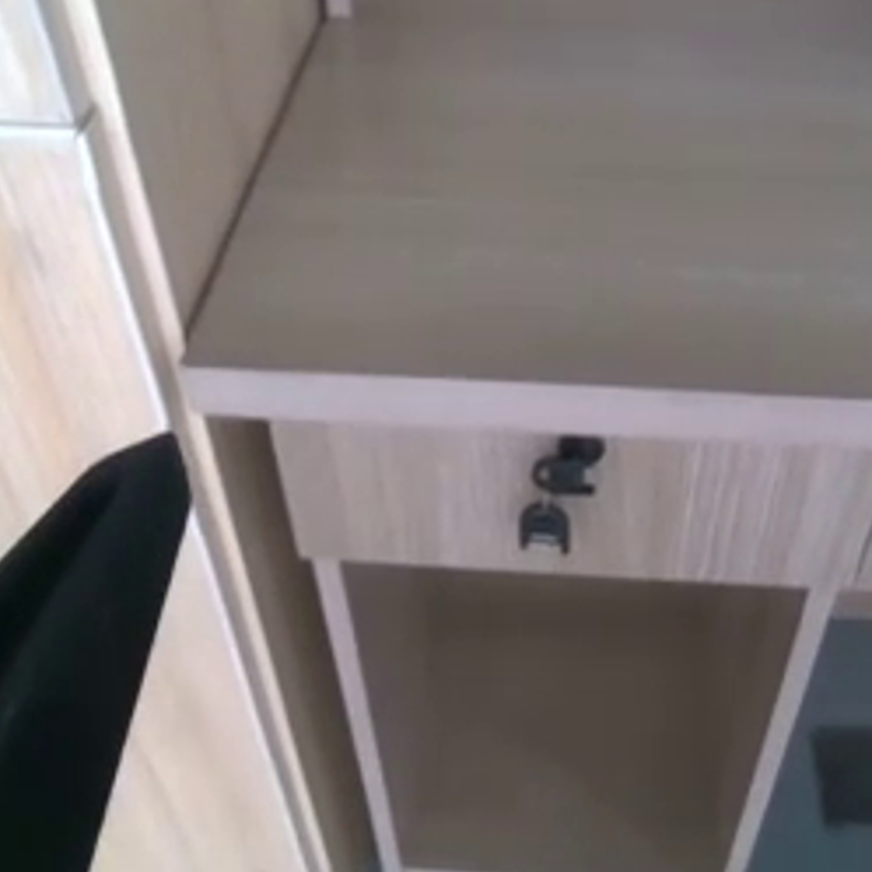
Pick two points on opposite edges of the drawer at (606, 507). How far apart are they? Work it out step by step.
Actual size ≈ 28.2 cm
Opposite edges: (289, 493), (870, 520)
Size in the image = sqrt((870 - 289)^2 + (520 - 493)^2) = 582 px
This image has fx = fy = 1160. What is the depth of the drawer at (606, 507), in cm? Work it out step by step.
Distance from the camera = focal length * actual size / size in the image = 1160 * 28.2 / 582 = 56.2 cm
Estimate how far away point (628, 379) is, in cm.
49.3
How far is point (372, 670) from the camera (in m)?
0.752
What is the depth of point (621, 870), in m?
0.943
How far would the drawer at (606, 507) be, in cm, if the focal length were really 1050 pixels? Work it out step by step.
Distance from the camera = focal length * actual size / size in the image = 1050 * 28.2 / 582 = 50.9 cm
